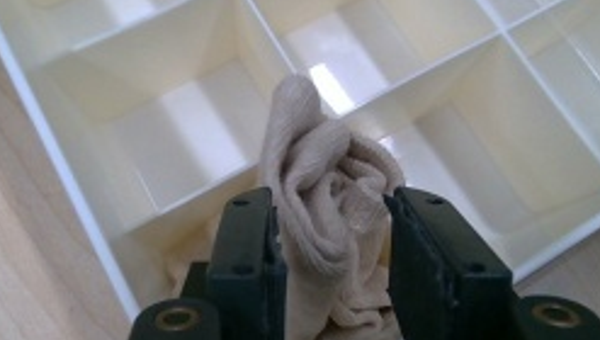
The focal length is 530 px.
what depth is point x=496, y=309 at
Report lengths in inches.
Roughly 2.8 in.
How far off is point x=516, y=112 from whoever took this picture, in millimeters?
Approximately 177 mm.
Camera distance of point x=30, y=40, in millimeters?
I'd estimate 164 mm.
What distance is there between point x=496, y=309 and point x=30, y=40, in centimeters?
approx 15.6 cm
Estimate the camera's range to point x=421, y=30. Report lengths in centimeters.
I'd estimate 20.5 cm.
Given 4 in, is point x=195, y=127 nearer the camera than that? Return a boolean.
False
